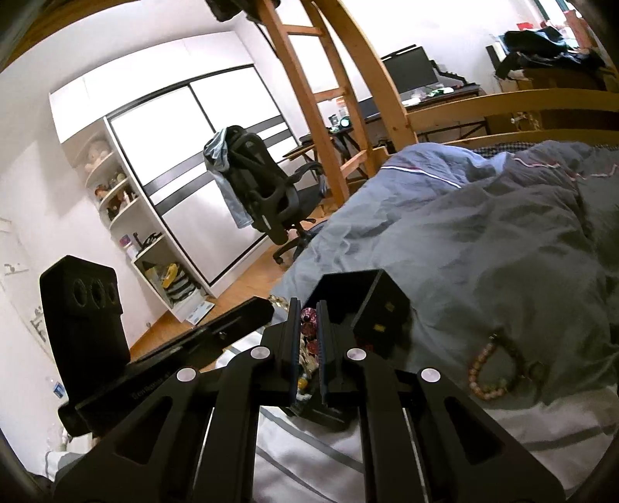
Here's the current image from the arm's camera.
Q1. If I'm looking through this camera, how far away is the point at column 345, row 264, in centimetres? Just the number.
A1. 38.8

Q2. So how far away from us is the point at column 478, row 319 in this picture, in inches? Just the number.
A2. 8.1

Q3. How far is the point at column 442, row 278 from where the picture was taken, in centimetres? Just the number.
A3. 25.8

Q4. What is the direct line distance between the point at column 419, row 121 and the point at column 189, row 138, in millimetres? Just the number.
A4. 1959

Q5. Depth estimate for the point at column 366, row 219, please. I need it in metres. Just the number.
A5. 0.478

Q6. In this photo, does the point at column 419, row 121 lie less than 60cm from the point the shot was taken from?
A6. No.

